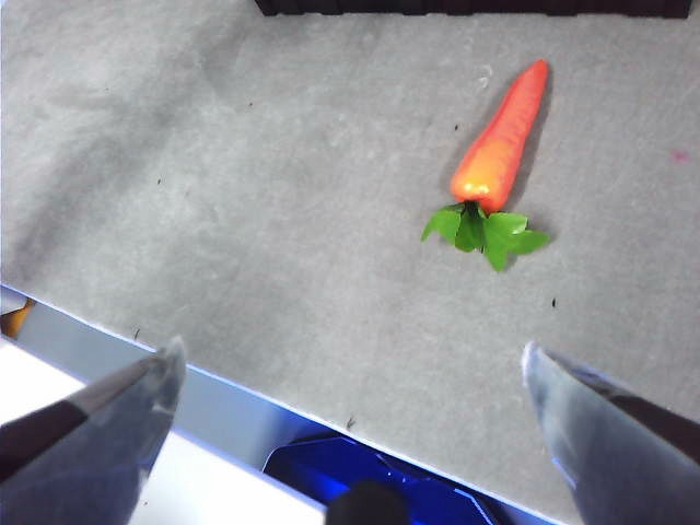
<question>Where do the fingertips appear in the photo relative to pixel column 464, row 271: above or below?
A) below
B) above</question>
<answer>A</answer>
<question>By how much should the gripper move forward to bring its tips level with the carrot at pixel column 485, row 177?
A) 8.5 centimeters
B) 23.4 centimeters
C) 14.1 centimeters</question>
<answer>B</answer>
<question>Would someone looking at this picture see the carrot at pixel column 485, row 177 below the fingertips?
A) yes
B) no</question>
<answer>B</answer>
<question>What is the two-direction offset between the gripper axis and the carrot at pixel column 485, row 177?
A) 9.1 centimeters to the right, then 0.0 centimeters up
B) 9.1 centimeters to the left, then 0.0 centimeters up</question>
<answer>A</answer>
